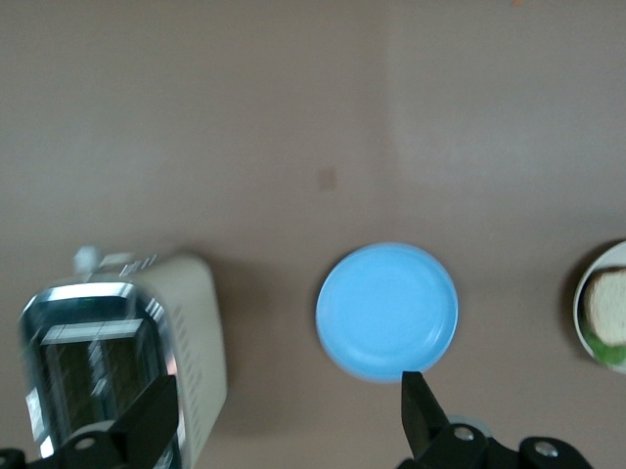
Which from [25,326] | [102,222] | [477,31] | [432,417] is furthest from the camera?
[102,222]

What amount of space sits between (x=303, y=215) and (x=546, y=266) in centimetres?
35.6

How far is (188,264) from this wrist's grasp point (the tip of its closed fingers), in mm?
370

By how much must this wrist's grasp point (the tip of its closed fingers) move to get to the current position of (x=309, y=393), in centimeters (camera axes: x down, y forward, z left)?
(17.2, 40.8, 0.0)

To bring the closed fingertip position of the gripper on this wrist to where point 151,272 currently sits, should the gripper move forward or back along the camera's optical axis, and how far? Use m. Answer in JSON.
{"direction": "forward", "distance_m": 0.258}

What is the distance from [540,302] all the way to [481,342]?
103mm

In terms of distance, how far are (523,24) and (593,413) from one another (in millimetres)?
573

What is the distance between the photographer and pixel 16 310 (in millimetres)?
561

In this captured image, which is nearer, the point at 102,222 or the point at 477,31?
the point at 477,31

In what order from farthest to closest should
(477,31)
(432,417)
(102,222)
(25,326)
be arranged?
(102,222), (477,31), (25,326), (432,417)

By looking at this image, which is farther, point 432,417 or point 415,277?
point 415,277

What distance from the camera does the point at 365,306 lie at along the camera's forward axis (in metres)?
0.547

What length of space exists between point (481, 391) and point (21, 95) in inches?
31.00

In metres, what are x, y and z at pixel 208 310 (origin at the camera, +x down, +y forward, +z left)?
(0.095, 0.504, 0.143)

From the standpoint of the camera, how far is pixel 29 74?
1.694 ft

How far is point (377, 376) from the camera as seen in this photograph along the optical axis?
54.9cm

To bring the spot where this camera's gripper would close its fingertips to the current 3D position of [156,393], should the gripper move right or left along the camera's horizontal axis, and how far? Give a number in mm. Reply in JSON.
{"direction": "left", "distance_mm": 46}

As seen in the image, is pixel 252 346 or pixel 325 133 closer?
pixel 325 133

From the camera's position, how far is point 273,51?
50.8 cm

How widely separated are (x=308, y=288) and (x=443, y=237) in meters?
0.206

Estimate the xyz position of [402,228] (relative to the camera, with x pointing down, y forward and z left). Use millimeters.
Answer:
(-15, 537, -122)

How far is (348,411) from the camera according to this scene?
57.6 cm

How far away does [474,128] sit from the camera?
0.518 m

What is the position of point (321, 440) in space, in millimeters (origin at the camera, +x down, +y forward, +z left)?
(312, 583, -8)

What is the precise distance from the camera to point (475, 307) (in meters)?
0.551

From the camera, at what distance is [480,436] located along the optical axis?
0.340 ft

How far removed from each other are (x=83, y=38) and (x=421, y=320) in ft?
2.002
